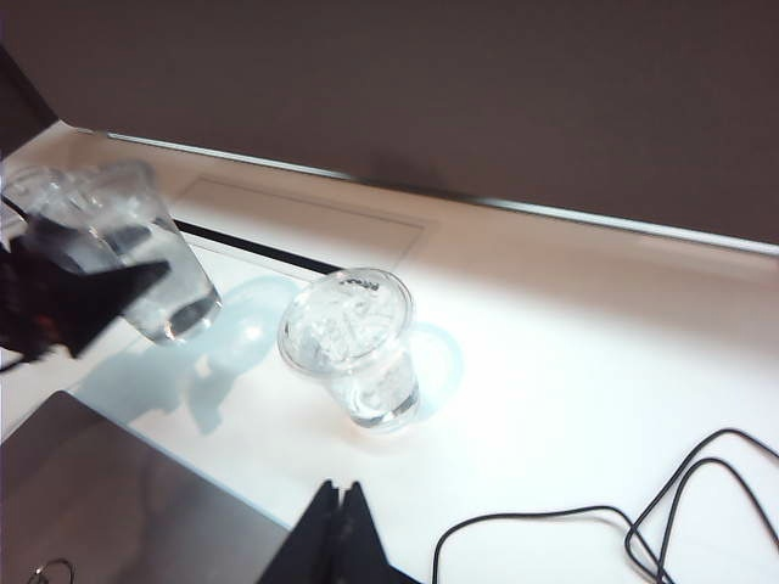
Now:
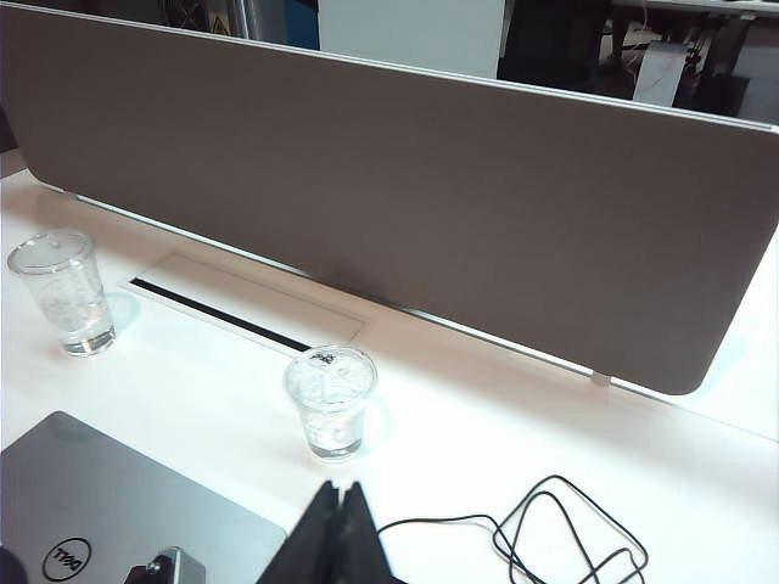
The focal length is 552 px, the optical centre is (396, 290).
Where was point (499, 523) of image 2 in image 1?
[635, 519]
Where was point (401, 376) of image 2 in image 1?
[473, 296]
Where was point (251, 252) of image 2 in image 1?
[285, 162]
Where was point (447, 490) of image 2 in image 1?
[547, 466]
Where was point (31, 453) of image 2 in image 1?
[29, 447]
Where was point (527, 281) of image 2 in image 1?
[652, 120]
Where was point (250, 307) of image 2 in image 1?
[282, 230]
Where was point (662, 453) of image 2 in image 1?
out of view
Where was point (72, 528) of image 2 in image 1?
[60, 545]
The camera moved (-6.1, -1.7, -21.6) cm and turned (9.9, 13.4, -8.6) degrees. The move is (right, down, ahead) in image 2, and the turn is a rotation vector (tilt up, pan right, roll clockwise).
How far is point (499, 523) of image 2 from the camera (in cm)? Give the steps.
In image 1: (635, 519)
Lens distortion: small
Without the rotation = (635, 519) rotated by (-9.9, -13.4, 8.6) degrees = (465, 646)
Parallax in y = 646 - 523 = 123 px
Pixels from centre = 646 - 290 = 356 px
Depth = (focal length * move down - pixels from centre * move ahead) / parallax = (552 * (-1.7) - 356 * (-21.6)) / 123 = (-938.4 - (-7689.6)) / 123 = 6751.2 / 123 = 54.9 cm
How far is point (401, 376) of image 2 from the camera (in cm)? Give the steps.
In image 1: (473, 296)
Lens distortion: small
Without the rotation = (473, 296) rotated by (-9.9, -13.4, 8.6) degrees = (335, 394)
Parallax in x = 335 - 401 = -66 px
Pixels from centre = 335 - 396 = -61 px
Depth = (focal length * move right - pixels from centre * move ahead) / parallax = (552 * (-6.1) - (-61) * (-21.6)) / (-66) = (-3367.2 - 1317.6) / (-66) = -4684.8 / (-66) = 71.0 cm
